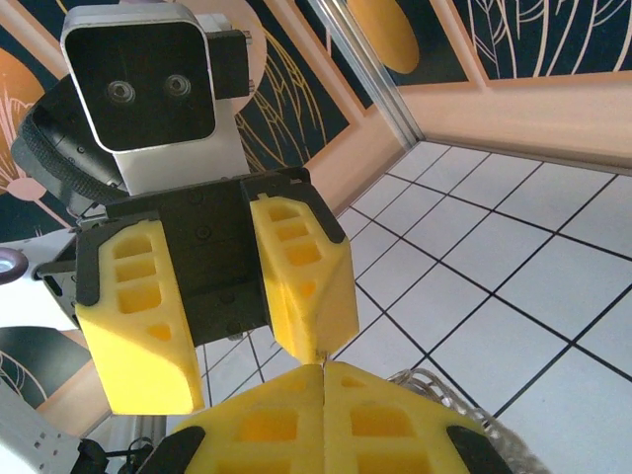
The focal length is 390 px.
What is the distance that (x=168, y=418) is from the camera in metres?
0.671

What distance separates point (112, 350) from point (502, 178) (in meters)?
0.575

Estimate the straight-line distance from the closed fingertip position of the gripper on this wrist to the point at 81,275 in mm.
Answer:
75

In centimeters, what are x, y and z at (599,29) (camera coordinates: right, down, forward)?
(27.1, -20.2, 36.9)

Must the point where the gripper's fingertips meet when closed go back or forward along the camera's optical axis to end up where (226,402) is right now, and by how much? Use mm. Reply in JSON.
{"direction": "back", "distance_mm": 21}

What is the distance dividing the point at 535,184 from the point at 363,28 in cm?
42.3

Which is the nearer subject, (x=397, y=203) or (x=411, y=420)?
(x=411, y=420)

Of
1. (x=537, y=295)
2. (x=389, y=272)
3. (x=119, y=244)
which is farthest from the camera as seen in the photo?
(x=389, y=272)

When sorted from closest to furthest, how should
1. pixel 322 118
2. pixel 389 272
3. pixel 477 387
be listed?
1. pixel 477 387
2. pixel 389 272
3. pixel 322 118

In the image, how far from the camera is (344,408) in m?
0.069

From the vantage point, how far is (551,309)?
379mm

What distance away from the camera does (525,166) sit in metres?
0.544

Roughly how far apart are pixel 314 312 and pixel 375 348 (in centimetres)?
41.0

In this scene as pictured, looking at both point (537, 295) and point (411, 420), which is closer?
point (411, 420)

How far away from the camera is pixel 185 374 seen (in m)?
0.089

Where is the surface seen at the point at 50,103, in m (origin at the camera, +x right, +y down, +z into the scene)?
(-0.129, -0.067, 0.188)

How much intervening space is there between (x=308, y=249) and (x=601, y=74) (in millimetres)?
444

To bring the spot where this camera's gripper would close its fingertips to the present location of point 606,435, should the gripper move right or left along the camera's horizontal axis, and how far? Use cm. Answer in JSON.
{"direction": "right", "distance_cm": 21.3}

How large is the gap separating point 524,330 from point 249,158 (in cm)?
56.6

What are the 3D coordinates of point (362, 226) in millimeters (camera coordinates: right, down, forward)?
(85, -26, 707)

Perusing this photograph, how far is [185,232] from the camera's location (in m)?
0.156

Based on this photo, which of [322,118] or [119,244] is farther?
[322,118]

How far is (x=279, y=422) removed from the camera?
0.233 feet

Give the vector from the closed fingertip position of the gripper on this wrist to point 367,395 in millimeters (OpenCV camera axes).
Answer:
(8, -5, -19)

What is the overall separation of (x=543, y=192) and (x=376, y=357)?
297 mm

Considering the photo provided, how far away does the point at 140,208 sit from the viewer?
0.148 meters

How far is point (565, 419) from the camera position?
1.014 ft
